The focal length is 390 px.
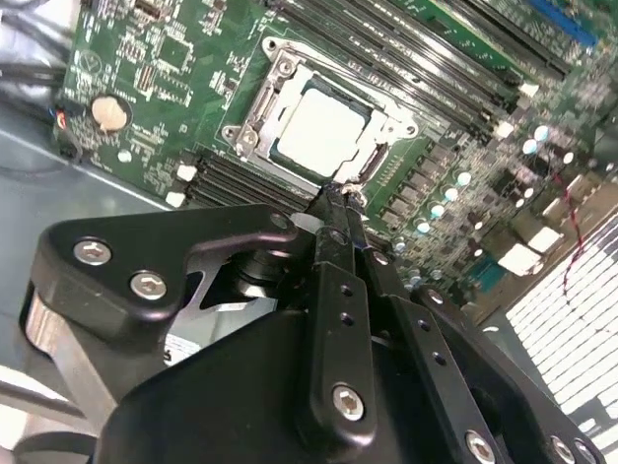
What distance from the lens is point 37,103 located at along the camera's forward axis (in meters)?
0.24

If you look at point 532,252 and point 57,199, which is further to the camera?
point 532,252

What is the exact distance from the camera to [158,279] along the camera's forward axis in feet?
0.24

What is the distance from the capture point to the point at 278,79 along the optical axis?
21.6 cm

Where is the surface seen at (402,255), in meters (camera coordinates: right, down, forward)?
(0.066, 0.017, 0.277)

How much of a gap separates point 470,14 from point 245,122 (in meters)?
0.13

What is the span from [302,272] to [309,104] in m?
0.14

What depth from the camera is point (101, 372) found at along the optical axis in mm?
63

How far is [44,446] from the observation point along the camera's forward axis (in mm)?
266

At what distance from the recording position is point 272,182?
9.92 inches

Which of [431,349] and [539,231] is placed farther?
[539,231]

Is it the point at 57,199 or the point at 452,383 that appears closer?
the point at 452,383

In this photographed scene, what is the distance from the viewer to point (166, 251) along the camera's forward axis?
7.9 cm

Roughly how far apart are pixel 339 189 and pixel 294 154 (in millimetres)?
78

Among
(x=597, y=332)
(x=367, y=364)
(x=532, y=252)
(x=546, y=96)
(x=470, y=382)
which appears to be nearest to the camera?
(x=367, y=364)

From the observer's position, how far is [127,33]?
20.9 cm

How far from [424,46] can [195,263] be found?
184 mm

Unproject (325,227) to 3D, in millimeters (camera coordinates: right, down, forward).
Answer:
(5, -2, 127)

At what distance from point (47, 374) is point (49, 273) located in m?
0.03

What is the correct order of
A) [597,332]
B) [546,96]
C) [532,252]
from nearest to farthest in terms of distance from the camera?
1. [597,332]
2. [546,96]
3. [532,252]

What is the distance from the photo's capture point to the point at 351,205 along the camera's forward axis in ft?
0.51

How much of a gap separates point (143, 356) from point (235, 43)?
0.19 metres

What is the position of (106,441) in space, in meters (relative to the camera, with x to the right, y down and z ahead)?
(-0.027, 0.028, 0.051)
